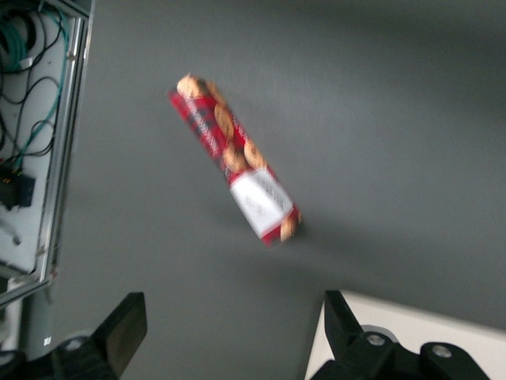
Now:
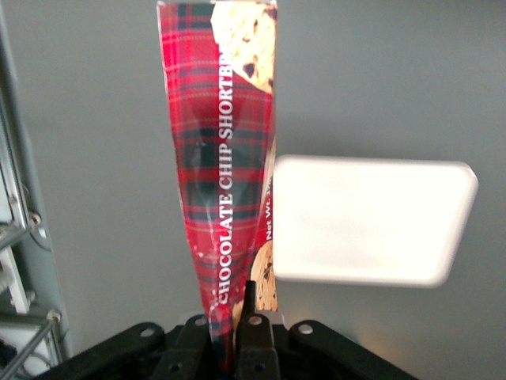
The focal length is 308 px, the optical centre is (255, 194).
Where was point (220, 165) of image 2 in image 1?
moved
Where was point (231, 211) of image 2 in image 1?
moved
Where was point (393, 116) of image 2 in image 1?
[472, 237]
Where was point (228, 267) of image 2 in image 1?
moved
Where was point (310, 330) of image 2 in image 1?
on the gripper
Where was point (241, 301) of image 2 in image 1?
on the gripper
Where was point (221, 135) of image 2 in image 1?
moved
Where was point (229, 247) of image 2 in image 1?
moved
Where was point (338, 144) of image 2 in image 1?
[400, 257]
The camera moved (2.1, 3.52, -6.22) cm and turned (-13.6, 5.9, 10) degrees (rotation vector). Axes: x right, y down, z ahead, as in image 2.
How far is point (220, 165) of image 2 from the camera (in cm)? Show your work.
Match in image 1: it moved, so can't triangulate
Estimated depth ≈ 8.8 cm
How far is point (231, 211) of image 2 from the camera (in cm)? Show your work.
Match in image 1: it moved, so can't triangulate
Estimated depth ≈ 9.1 cm
